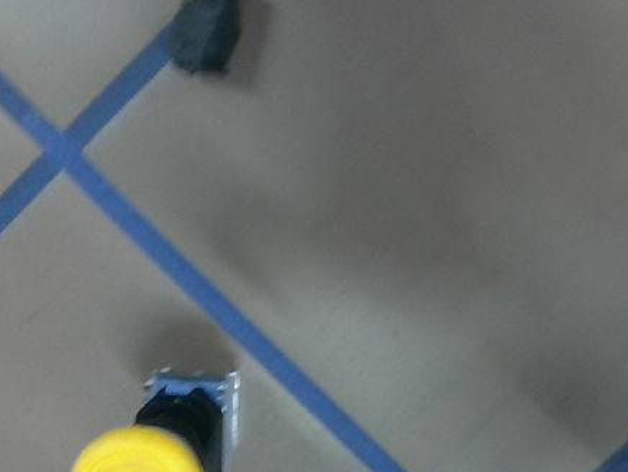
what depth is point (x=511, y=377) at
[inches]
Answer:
10 inches, roughly.
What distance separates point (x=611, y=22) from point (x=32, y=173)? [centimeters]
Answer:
Looks like 23 centimeters.
